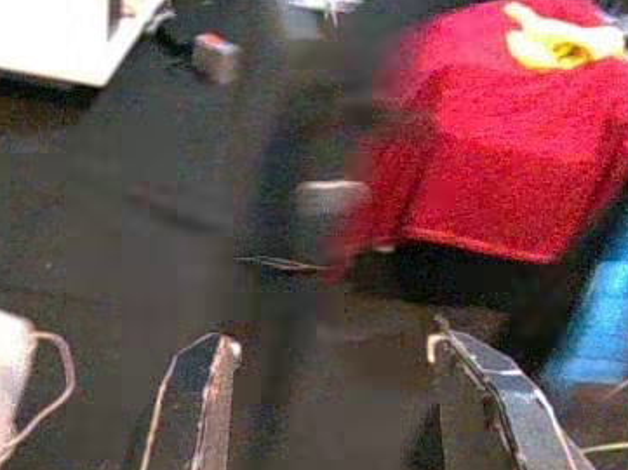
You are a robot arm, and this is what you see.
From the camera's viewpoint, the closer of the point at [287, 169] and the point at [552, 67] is the point at [287, 169].
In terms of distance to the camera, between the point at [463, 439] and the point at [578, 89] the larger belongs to the point at [578, 89].
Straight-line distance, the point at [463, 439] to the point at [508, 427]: 0.014 m.
